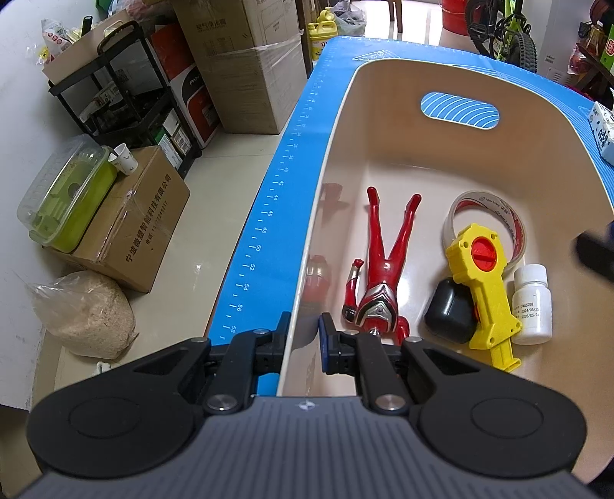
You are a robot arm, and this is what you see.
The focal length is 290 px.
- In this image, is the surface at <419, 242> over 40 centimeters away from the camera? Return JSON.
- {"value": false}
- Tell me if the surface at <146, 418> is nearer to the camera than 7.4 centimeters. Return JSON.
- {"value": true}
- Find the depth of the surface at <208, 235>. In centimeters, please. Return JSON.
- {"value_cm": 83.2}
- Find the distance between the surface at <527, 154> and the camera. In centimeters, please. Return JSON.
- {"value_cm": 20.8}
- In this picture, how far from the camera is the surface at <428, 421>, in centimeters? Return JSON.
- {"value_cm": 4.8}
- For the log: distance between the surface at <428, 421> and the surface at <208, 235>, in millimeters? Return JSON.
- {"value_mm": 853}
